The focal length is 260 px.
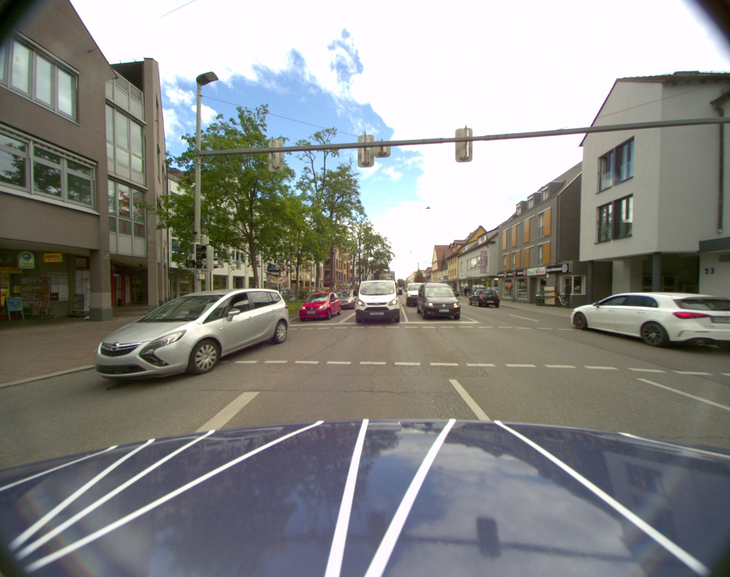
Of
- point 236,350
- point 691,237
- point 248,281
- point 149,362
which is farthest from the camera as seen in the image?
point 248,281

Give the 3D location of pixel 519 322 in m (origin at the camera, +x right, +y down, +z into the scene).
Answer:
(7.50, 1.52, 12.56)

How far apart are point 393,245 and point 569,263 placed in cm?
4360

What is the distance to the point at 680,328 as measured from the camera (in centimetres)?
602

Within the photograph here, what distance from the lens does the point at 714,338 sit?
17.6ft

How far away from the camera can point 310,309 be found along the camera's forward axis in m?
13.2

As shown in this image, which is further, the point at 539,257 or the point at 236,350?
the point at 539,257

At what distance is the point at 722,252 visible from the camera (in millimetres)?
11554

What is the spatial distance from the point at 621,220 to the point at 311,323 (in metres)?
18.8

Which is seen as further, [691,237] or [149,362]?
[691,237]

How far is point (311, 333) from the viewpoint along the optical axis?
1021 cm

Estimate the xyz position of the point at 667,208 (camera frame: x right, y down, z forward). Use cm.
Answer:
(1483, -407, 1263)

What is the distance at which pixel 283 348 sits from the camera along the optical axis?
7.48m

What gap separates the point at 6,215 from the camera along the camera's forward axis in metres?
8.91

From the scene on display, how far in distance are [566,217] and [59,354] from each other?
28.6 meters

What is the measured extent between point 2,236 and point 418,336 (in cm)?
1477

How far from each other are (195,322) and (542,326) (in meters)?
12.9

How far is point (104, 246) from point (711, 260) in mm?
29196

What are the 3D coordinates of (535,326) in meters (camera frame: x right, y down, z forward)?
(7.65, 1.57, 11.61)

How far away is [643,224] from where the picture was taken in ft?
44.3

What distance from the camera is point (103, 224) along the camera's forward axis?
11791 mm

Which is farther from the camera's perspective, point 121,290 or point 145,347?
point 121,290

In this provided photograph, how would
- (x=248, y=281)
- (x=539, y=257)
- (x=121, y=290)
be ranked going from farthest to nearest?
(x=248, y=281)
(x=539, y=257)
(x=121, y=290)
